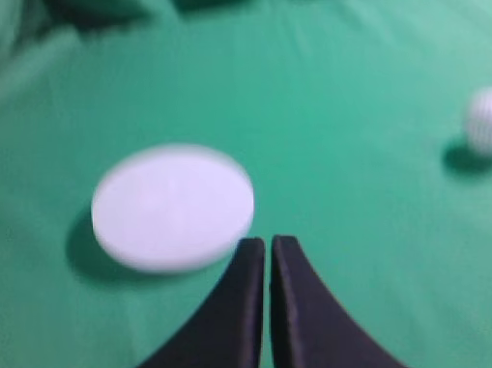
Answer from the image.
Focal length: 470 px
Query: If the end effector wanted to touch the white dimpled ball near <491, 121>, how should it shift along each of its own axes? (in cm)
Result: Move the gripper 16.8 centimeters right, 3.7 centimeters down and 24.1 centimeters forward.
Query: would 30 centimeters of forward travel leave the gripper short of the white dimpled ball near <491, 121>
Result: no
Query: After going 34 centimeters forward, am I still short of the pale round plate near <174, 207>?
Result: no
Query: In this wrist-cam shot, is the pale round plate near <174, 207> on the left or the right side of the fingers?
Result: Left, that's it.
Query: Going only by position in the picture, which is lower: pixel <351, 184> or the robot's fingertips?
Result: In the picture, the robot's fingertips appear lower than pixel <351, 184>.
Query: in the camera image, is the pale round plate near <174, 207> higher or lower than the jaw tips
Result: The pale round plate near <174, 207> is higher in the camera image.
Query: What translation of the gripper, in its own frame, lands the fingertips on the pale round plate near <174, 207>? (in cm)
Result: Using the gripper's own axes, the move from the fingertips to the pale round plate near <174, 207> is 6.8 centimeters left, 9.5 centimeters down and 21.3 centimeters forward.
